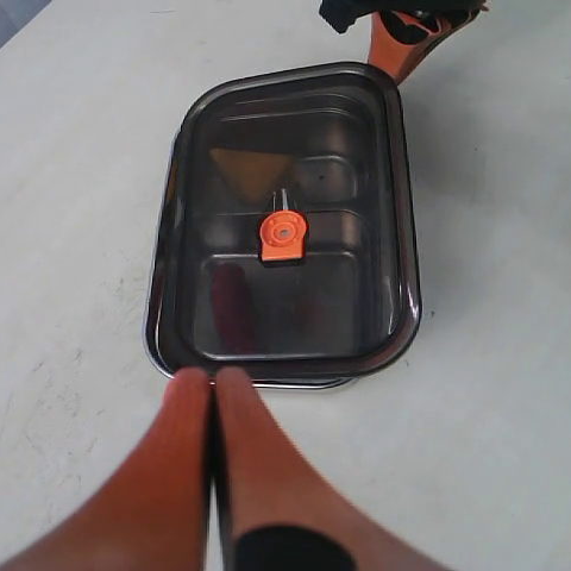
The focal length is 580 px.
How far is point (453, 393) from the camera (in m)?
0.376
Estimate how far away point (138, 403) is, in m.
0.425
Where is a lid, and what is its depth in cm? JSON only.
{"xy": [284, 276], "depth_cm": 43.3}
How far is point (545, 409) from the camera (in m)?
0.359
